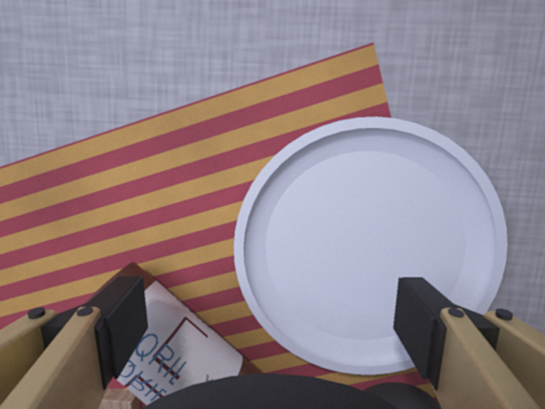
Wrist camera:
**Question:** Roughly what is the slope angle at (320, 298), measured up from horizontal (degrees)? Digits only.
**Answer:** 0

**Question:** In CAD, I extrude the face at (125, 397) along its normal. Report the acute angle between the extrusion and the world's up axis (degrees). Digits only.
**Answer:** 88

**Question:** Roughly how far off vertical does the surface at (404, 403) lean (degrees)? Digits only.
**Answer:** 0

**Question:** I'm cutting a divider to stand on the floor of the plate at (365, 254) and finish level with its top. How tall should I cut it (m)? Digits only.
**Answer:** 0.007

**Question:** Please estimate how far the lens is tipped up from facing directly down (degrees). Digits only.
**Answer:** 11

